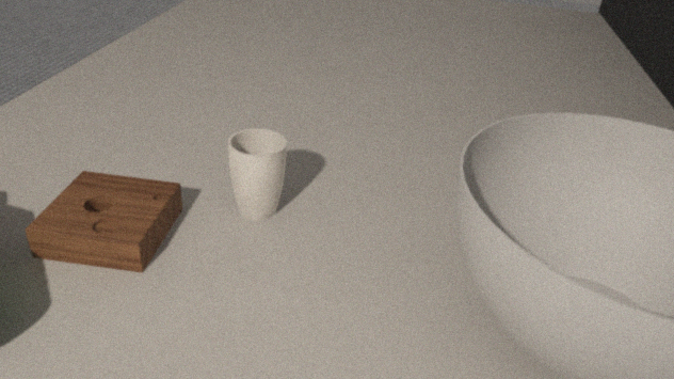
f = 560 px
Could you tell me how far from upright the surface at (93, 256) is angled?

0 degrees

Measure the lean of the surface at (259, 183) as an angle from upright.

5 degrees

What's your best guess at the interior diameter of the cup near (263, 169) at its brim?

4.1 cm

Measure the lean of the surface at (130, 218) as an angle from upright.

90 degrees

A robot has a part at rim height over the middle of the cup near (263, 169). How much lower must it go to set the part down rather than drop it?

6.3 cm

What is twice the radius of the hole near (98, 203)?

2.1 cm

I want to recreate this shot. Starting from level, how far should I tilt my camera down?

33 degrees

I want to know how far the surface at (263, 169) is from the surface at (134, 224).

10.1 cm

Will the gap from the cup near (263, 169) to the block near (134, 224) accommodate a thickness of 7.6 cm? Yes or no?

no

